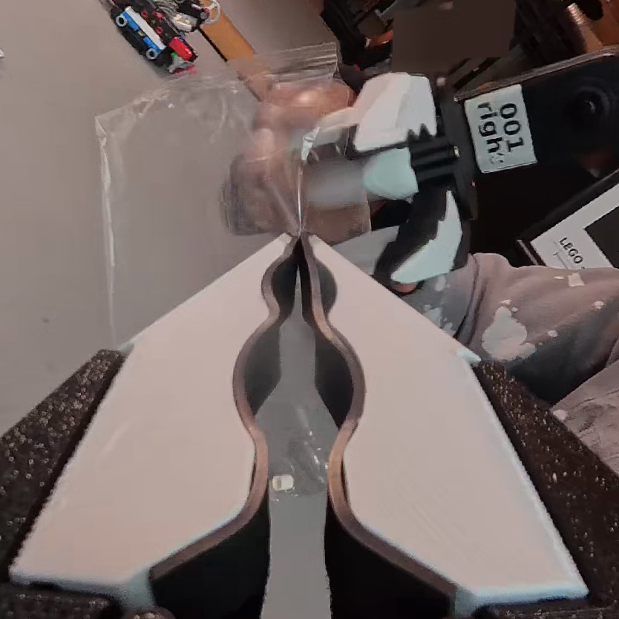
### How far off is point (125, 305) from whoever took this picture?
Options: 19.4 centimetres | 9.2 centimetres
19.4 centimetres

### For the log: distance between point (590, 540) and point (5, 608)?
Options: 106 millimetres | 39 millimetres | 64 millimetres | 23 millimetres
64 millimetres

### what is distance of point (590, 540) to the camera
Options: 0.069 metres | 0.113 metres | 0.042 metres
0.069 metres

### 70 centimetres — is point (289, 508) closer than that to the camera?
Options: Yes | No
Yes

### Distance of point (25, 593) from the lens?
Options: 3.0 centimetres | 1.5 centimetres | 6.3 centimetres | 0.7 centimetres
6.3 centimetres

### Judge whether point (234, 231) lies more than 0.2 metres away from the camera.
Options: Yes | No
No

